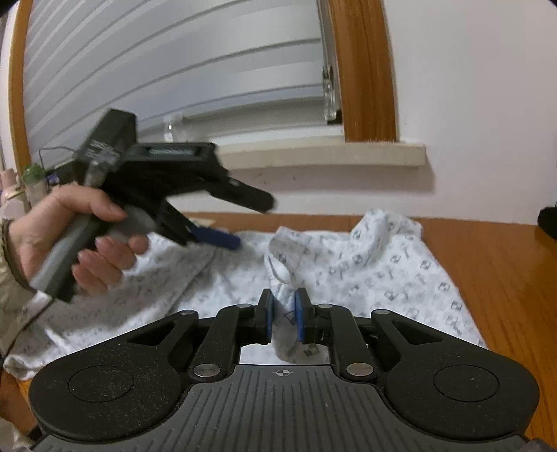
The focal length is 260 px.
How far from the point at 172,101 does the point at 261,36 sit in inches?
9.01

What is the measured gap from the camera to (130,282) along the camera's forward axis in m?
0.26

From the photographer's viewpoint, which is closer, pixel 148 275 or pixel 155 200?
pixel 155 200

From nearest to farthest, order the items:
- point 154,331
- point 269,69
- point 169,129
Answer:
point 154,331, point 269,69, point 169,129

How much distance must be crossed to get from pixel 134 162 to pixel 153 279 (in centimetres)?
14.5

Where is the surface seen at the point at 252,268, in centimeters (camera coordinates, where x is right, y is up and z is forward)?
(-3.4, -4.3, 27.7)

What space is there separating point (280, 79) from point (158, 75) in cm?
28.1

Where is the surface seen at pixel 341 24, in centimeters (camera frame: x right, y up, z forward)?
(7.5, 27.0, 26.0)

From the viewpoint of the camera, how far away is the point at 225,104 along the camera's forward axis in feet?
1.43

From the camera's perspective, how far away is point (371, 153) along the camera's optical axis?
0.31 meters

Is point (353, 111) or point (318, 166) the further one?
point (318, 166)

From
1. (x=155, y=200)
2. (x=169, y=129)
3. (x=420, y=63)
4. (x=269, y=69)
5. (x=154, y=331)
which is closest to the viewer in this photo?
(x=154, y=331)

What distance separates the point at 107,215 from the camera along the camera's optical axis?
0.579 feet

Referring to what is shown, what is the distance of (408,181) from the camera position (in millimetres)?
342

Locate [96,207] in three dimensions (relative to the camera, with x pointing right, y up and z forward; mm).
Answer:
(-152, 18, 171)

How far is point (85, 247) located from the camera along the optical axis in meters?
0.17

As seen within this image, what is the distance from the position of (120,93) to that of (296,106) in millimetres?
451

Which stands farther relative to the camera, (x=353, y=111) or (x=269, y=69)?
(x=269, y=69)

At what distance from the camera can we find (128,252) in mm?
196

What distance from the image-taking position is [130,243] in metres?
0.20

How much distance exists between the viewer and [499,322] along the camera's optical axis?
17.0 cm

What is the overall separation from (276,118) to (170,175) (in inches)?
12.75

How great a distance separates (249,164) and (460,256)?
311 millimetres
